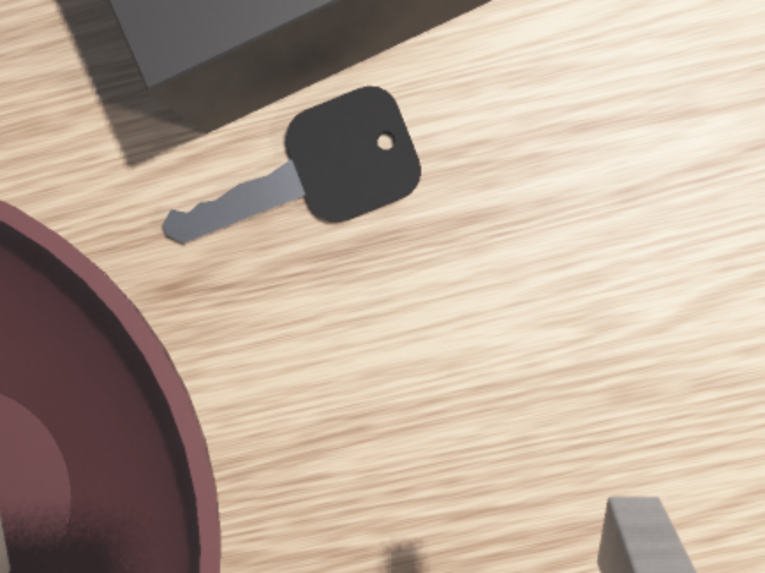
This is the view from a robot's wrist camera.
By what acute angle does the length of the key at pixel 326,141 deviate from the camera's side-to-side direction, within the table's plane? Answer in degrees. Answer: 21 degrees
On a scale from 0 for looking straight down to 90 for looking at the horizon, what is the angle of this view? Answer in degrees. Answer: 3 degrees
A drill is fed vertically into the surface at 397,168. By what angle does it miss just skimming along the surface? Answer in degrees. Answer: 90 degrees
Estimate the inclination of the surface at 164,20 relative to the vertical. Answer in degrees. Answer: 90 degrees
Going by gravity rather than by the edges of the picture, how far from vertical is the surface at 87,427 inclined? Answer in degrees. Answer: 50 degrees
